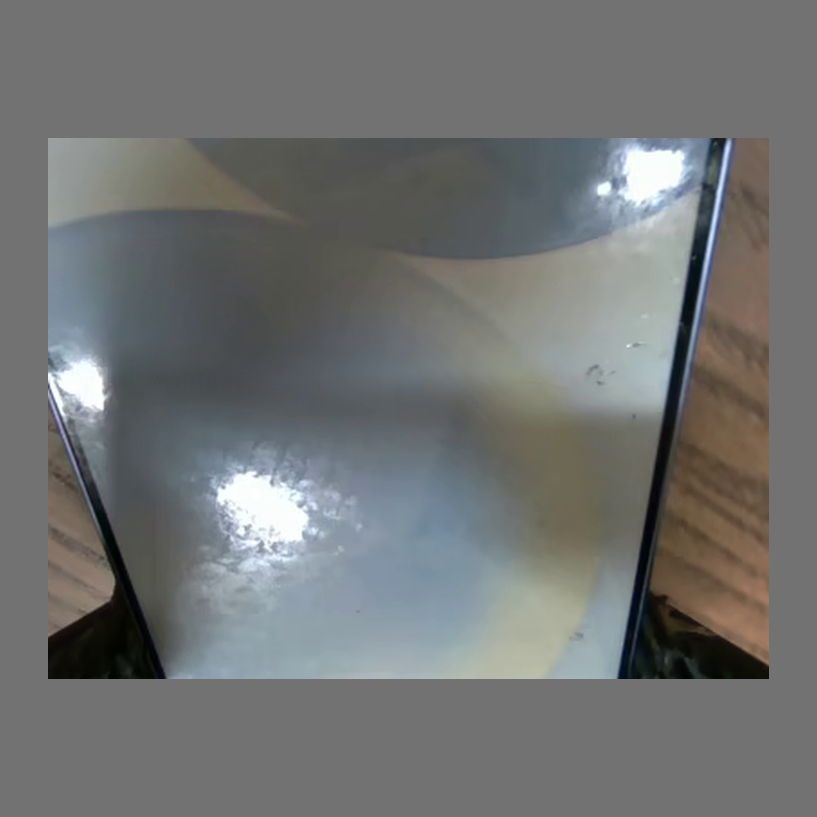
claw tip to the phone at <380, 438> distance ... 3.7 centimetres
